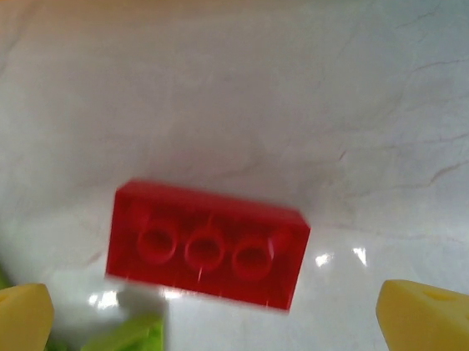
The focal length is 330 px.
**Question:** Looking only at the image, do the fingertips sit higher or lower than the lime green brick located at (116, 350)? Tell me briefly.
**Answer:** In the image, the fingertips appear higher than the lime green brick located at (116, 350).

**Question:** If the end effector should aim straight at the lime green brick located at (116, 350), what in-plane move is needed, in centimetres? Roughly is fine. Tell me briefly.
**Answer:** I'd say 3 cm to the left and 4 cm down.

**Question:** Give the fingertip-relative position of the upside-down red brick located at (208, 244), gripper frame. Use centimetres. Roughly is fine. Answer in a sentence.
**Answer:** That's 0 cm to the left, 0 cm up and 2 cm forward.

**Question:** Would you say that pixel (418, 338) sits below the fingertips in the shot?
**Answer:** Yes.

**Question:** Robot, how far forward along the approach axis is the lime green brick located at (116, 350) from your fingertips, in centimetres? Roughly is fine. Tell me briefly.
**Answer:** About 1 cm, forward only.

